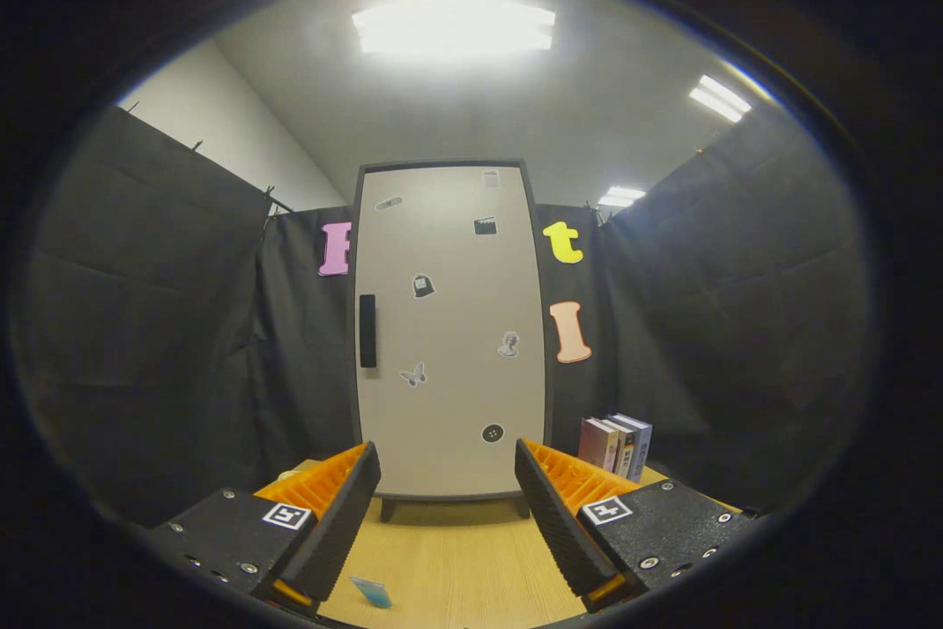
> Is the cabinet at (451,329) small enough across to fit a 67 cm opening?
Yep
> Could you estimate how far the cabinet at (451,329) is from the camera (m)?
0.510 m
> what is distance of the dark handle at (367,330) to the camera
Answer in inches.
19.6 in
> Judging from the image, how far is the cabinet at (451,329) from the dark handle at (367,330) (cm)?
14.9 cm
